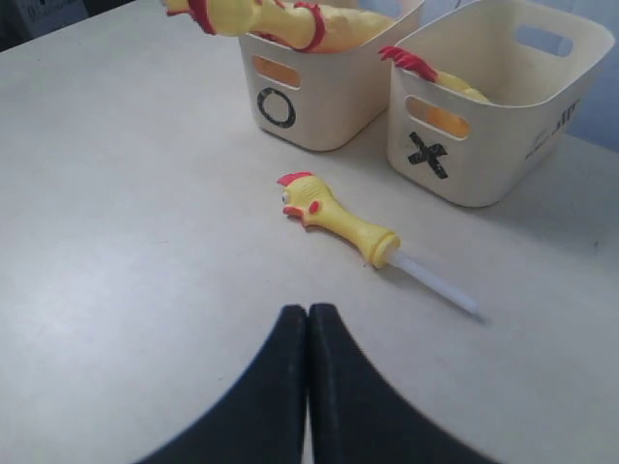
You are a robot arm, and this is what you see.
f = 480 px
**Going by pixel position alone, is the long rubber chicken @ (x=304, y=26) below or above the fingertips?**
In the photo, the long rubber chicken @ (x=304, y=26) is above the fingertips.

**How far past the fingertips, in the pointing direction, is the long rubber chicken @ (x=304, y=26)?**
The fingertips would draw level with the long rubber chicken @ (x=304, y=26) after a forward move of 42.3 centimetres.

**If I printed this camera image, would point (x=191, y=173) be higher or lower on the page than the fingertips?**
In the camera image, point (x=191, y=173) appears higher than the fingertips.

